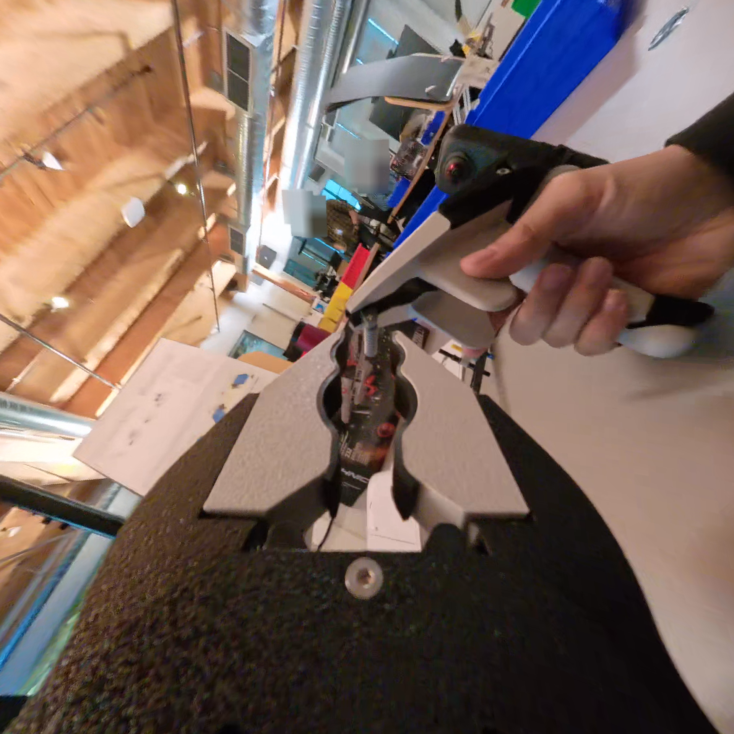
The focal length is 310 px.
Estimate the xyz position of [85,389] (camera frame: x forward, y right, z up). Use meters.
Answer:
(4.494, -4.103, -0.326)

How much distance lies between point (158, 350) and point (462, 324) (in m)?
0.732

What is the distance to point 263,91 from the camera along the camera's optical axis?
3.458 meters

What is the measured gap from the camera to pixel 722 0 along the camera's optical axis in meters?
0.275

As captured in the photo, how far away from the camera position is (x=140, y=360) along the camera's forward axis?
5.000m

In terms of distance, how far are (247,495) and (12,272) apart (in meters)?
4.030

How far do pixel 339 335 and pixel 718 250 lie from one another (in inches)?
6.68

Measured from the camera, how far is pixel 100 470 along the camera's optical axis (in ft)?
1.855

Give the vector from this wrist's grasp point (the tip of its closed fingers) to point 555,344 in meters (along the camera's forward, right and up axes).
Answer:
(0.018, 0.105, -0.002)

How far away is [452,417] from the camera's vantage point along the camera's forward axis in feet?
0.287

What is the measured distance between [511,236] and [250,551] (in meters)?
0.154

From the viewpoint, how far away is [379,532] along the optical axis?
13.54 inches

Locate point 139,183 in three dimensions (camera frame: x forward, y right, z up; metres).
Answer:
(3.243, -2.393, 1.930)

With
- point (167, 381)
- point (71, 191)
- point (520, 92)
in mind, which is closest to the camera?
point (520, 92)

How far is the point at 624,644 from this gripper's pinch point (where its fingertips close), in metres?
0.126

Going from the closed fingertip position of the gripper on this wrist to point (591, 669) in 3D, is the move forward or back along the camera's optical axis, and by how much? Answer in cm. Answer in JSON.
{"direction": "back", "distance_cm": 11.2}

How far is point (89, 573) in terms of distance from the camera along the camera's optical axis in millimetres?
4960

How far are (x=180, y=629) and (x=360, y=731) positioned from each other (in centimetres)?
2.8

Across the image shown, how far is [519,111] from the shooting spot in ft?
1.776

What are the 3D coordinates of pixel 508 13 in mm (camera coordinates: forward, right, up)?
(4223, 1937, 4846)

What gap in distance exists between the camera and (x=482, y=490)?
0.068 metres

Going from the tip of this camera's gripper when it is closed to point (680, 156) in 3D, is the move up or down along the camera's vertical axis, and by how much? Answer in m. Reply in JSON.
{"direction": "up", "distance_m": 0.076}

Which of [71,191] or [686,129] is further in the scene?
[71,191]

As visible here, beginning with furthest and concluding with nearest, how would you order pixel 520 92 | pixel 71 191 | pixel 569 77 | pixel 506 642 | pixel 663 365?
1. pixel 71 191
2. pixel 520 92
3. pixel 569 77
4. pixel 663 365
5. pixel 506 642

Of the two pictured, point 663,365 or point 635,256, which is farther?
point 663,365

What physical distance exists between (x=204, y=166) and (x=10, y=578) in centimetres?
692.7
